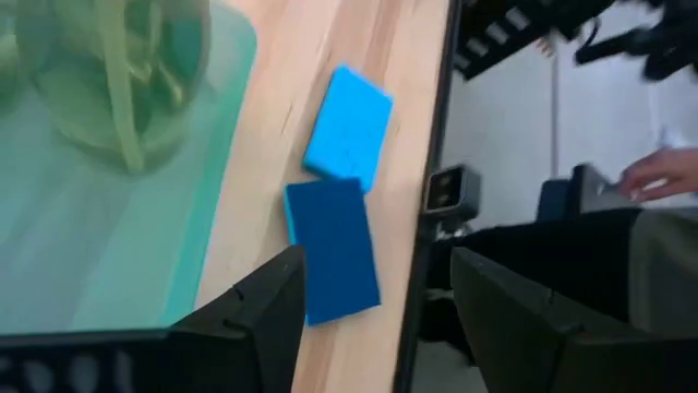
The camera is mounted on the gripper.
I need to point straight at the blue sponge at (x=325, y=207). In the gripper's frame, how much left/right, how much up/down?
left 3.3 centimetres and down 5.0 centimetres
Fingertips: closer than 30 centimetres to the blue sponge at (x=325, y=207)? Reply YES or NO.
YES
